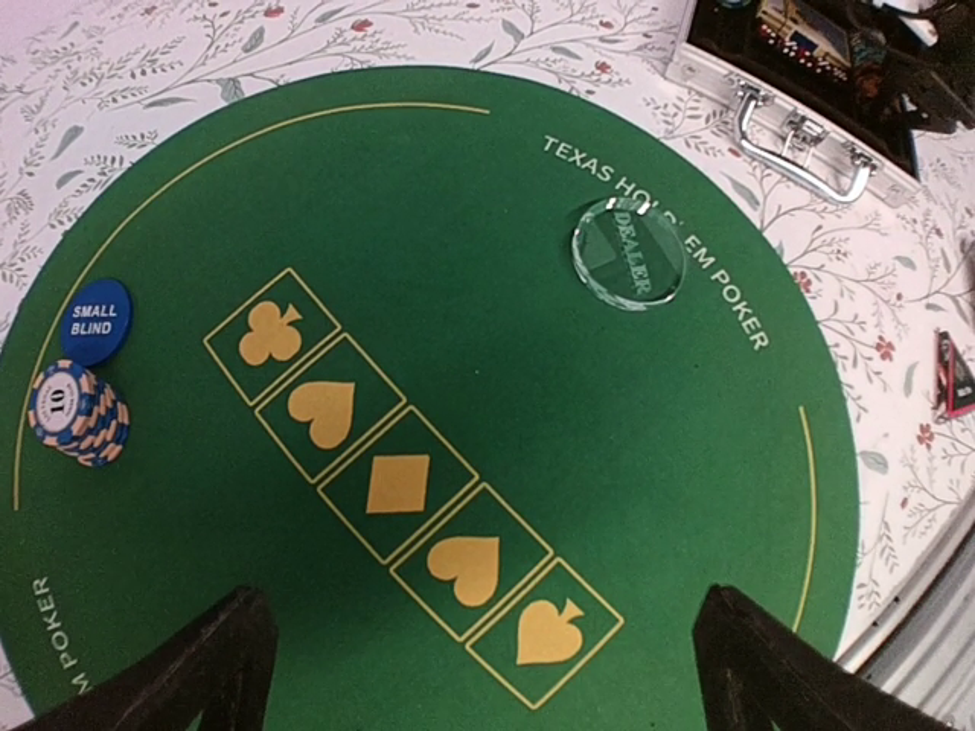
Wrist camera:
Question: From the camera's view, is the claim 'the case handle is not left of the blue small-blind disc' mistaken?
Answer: no

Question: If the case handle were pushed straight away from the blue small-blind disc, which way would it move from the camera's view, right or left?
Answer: right

